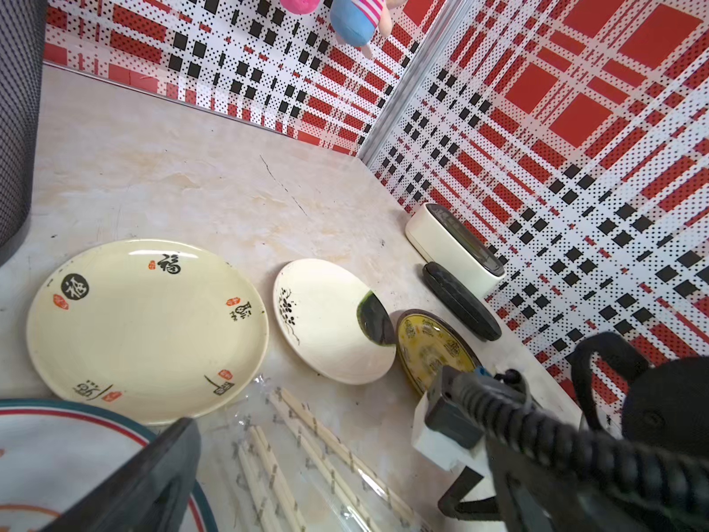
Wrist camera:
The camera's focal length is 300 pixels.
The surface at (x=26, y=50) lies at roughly one hundred thirty-nine millimetres from the camera.
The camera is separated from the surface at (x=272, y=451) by two hundred nine millimetres.
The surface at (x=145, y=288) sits two hundred thirty-three millimetres from the camera.
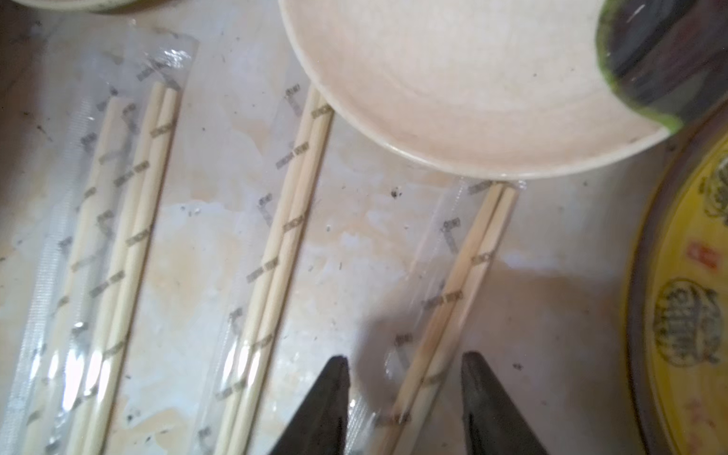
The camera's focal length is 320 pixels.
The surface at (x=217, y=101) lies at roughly one hundred twenty-nine millimetres from the camera.
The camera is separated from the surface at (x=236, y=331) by one hundred twenty-three millimetres.
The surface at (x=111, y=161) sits one hundred thirty-six millimetres from the camera.
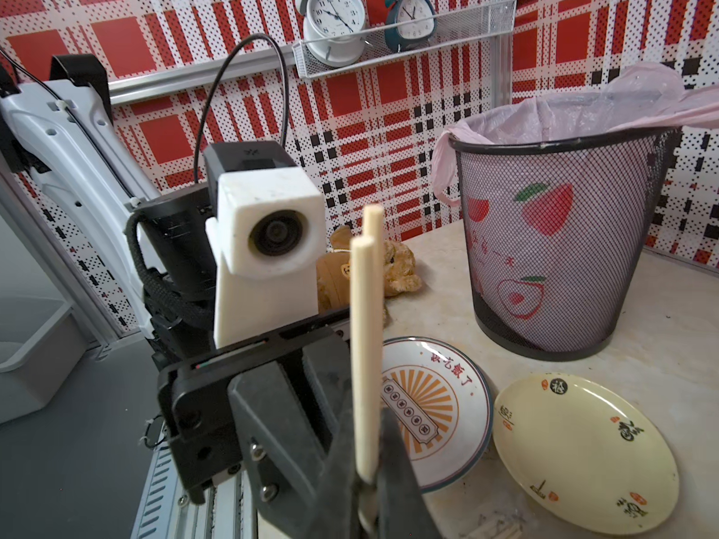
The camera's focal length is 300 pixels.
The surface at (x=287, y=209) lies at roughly one hundred thirteen millimetres from the camera.
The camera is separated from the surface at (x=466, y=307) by five hundred twenty-four millimetres.
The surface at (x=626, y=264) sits three hundred forty-one millimetres from the camera.
